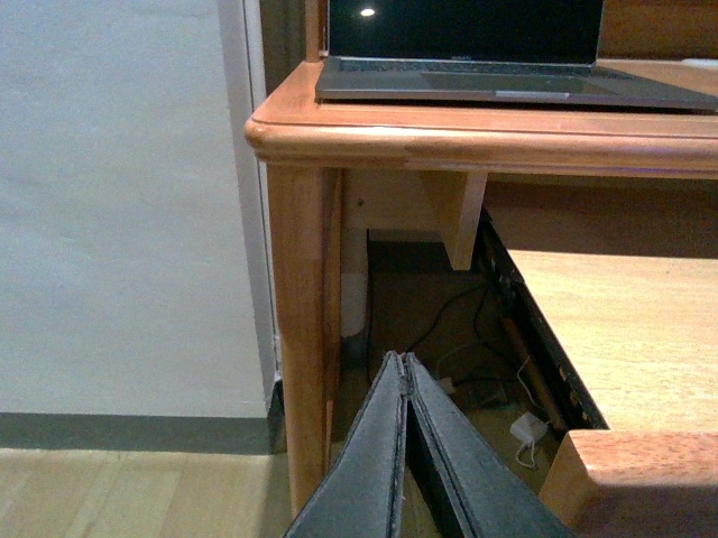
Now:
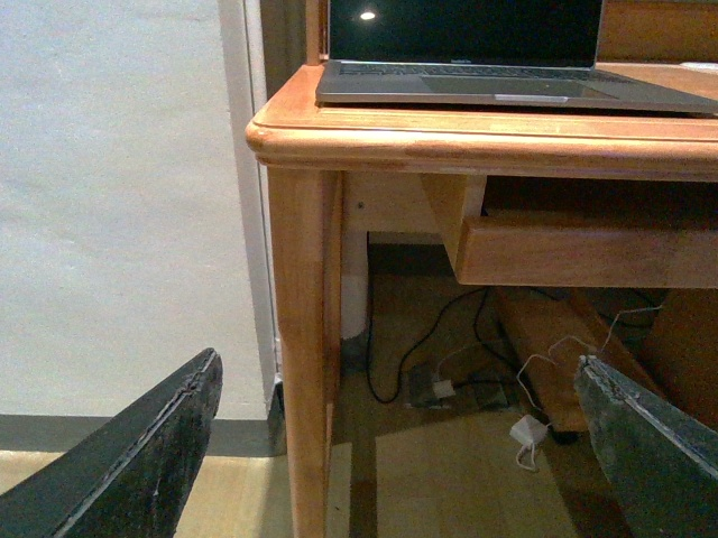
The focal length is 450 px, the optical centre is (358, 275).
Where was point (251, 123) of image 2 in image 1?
[250, 120]
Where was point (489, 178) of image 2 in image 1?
[490, 176]
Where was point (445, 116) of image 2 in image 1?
[446, 112]
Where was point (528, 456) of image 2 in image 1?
[528, 454]
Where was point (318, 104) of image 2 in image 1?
[317, 101]
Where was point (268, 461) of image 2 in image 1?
[268, 458]
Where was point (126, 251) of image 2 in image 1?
[125, 249]
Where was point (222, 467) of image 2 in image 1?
[222, 465]
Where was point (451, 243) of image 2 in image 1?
[451, 241]
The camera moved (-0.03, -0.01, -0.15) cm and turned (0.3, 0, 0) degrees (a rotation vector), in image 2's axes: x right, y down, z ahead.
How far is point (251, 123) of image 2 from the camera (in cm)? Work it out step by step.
Same point in image 1: (250, 120)
Lens distortion: small
Without the rotation = (250, 120) rotated by (-0.3, 0, 0) degrees = (250, 123)
Parallax in x = 250 - 251 = -1 px, too small to triangulate
Estimated depth: about 28.1 cm
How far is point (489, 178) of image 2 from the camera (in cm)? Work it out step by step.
Same point in image 1: (490, 176)
Lens distortion: small
Without the rotation = (490, 176) rotated by (-0.3, 0, 0) degrees = (490, 178)
Parallax in x = 490 - 489 = 1 px, too small to triangulate
Estimated depth: about 34.4 cm
